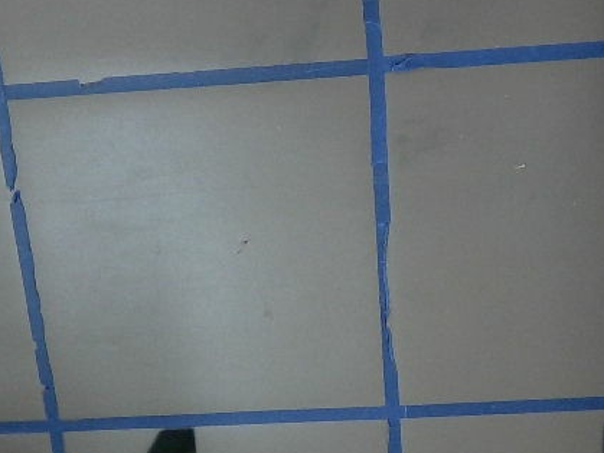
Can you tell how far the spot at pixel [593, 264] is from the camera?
About 43.3 cm from the camera.
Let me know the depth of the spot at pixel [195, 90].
About 43.0 cm.
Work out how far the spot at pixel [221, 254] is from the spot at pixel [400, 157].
I'd say 13.6 cm.
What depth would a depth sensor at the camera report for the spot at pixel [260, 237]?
The camera is 45.1 cm from the spot at pixel [260, 237].
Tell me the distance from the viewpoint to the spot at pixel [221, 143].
It's roughly 43.7 cm from the lens.
